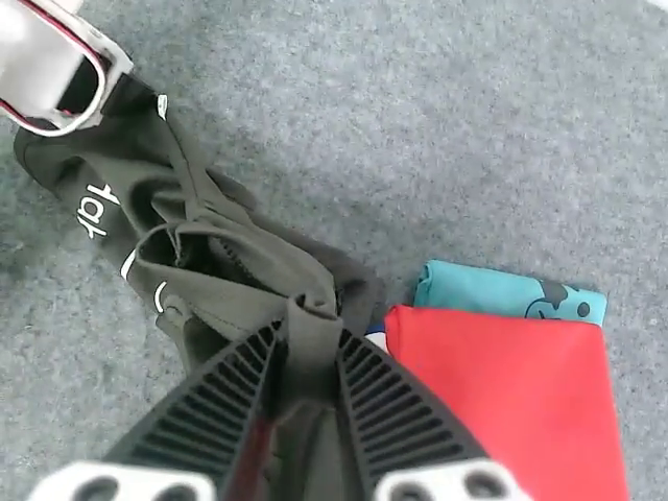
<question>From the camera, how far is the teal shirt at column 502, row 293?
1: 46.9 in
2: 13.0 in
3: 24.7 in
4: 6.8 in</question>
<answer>2</answer>
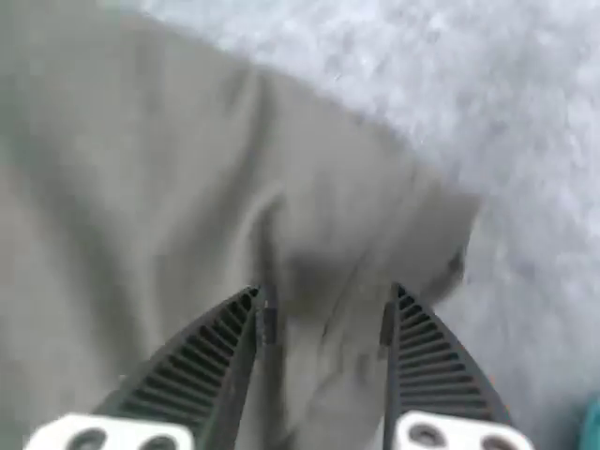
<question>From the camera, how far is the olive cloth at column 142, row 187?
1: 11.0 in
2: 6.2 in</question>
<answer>2</answer>
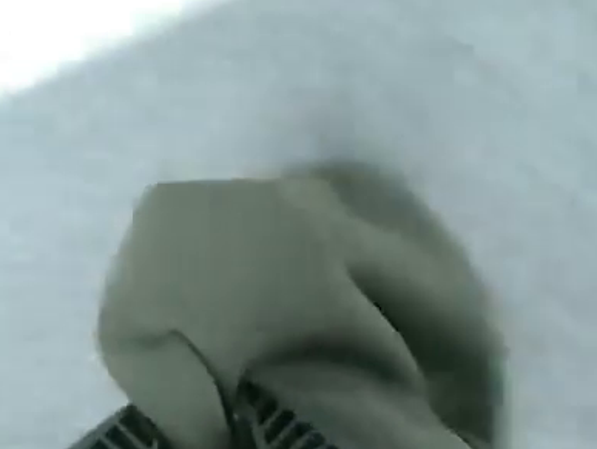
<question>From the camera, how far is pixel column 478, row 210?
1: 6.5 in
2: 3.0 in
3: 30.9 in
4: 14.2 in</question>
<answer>4</answer>
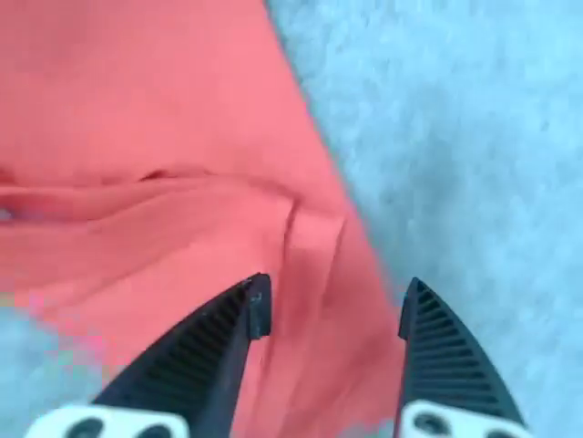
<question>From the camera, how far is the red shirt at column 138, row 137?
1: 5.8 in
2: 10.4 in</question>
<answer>1</answer>
